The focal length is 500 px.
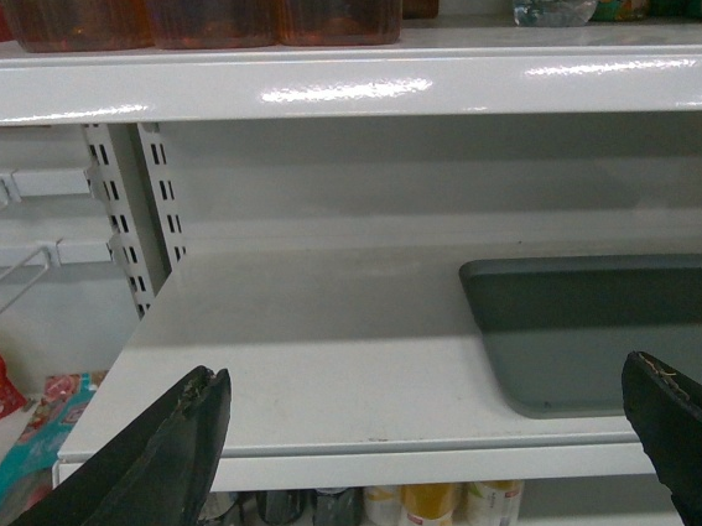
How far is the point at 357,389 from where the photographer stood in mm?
456

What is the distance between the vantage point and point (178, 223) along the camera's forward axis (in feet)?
2.218

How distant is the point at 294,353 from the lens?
0.509m

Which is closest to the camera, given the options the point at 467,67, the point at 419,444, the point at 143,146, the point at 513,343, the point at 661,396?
the point at 661,396

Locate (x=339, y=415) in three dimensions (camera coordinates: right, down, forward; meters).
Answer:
(-0.009, 0.131, 0.430)

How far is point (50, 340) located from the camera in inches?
29.40

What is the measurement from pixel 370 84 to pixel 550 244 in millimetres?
505

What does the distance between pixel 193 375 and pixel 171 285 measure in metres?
0.573

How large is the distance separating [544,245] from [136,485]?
676 mm

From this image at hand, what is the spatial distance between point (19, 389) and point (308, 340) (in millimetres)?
542

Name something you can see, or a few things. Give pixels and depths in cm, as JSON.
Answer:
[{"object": "perforated uprights", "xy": [130, 218], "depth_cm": 67.1}]

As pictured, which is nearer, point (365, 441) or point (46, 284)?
point (365, 441)

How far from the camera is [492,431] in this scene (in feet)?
1.321

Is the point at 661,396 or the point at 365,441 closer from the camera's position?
the point at 661,396

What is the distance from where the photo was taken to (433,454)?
393 millimetres

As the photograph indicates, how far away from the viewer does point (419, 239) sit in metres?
0.686

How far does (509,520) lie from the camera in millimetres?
598

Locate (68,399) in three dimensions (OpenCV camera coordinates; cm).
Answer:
(-41.1, 19.9, 74.3)
